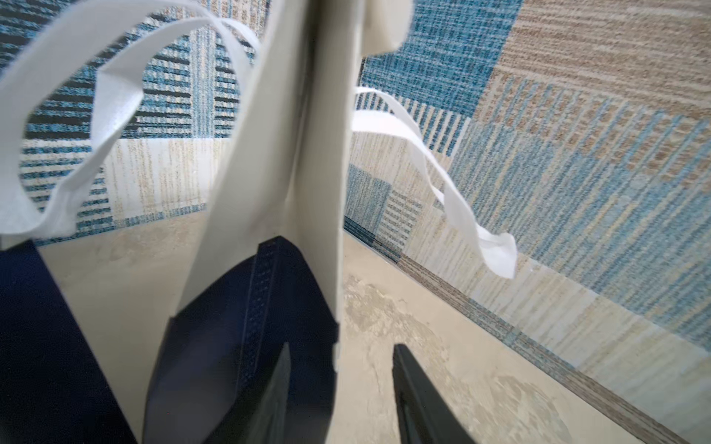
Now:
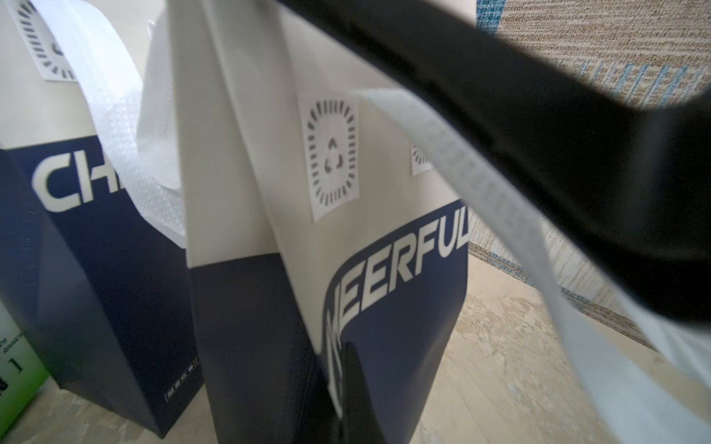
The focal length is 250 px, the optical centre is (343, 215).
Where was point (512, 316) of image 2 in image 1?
[508, 413]
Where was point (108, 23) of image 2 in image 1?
out of view
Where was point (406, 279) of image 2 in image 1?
out of view
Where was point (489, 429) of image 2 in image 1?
out of view
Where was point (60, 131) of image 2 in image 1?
out of view
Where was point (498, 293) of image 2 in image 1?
[488, 371]
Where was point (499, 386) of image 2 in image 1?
out of view
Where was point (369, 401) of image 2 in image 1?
on the gripper
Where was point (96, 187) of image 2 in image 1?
out of view
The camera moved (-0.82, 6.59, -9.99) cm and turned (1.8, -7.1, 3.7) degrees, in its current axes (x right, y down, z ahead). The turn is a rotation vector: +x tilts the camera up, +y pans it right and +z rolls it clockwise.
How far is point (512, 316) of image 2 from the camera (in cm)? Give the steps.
Same point in image 1: (508, 413)
Lens distortion: small, but non-square pixels can throw off triangulation
Depth ≈ 33.3 cm
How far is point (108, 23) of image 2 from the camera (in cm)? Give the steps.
Same point in image 1: out of view, so can't triangulate
Depth ≈ 9.6 cm
